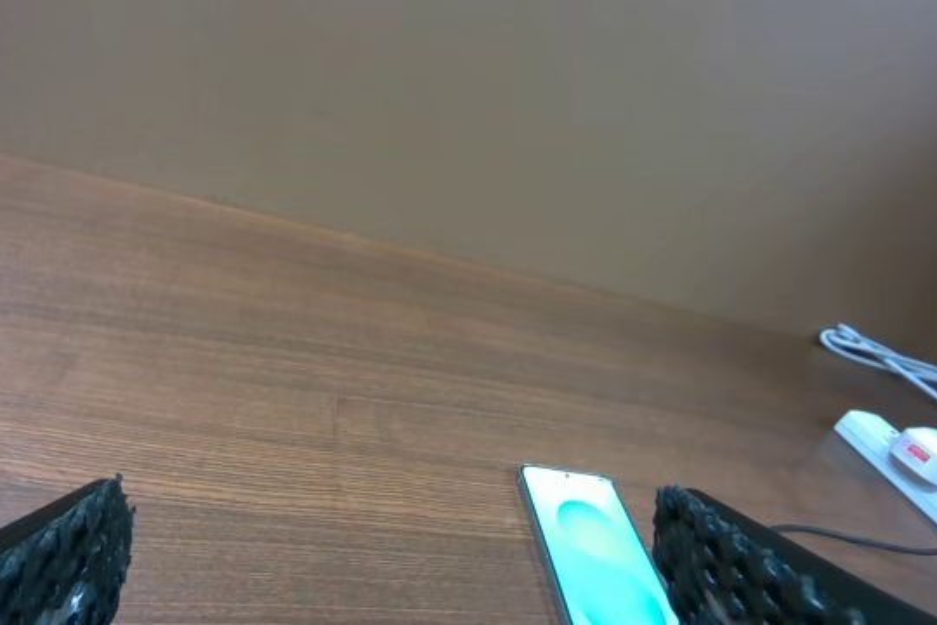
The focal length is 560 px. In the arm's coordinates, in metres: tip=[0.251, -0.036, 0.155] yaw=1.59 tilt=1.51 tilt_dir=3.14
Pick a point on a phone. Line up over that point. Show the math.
Phone: at (604, 578)
Going straight down, the gripper lands: below the image
Gap right in the image ≈ 0.169 m
Gap up in the image ≈ 0.130 m
Image right, in the arm's axes = (cos(yaw), sin(yaw)) = (cos(1.59), sin(1.59)) = (-0.019, 1.000)
Image up, in the arm's axes = (-sin(yaw), cos(yaw)) = (-1.000, -0.019)
Move = gap right × image right + gap up × image up = 0.169 × (-0.019, 1.000) + 0.130 × (-1.000, -0.019) = (-0.133, 0.167) m
Goal = tip + move = (0.251, -0.036) + (-0.133, 0.167) = (0.118, 0.131) m
Distance to move = √((-0.133)² + 0.167²) = 0.213 m
Lined up to begin with (within 0.02 m)? 0.213 ≥ 0.02, so no
